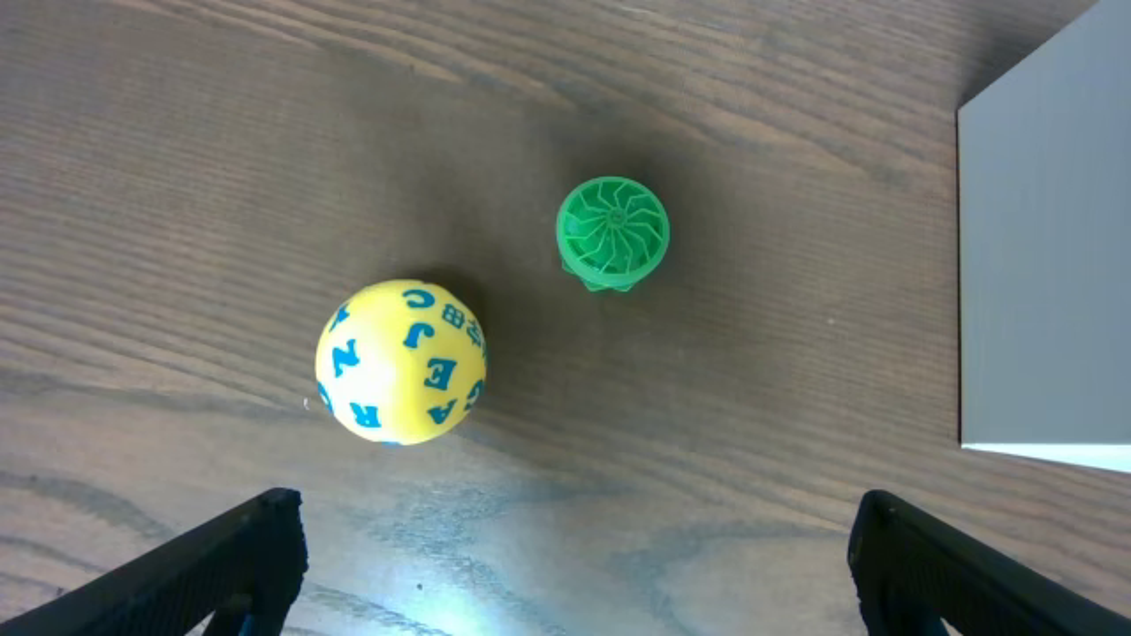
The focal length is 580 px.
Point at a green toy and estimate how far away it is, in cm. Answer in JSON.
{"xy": [610, 214], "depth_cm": 25.8}
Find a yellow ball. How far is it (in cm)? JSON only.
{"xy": [402, 345], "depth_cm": 20.4}
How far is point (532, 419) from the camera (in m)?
0.265
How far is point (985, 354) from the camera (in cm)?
26.0
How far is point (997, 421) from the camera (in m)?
0.243
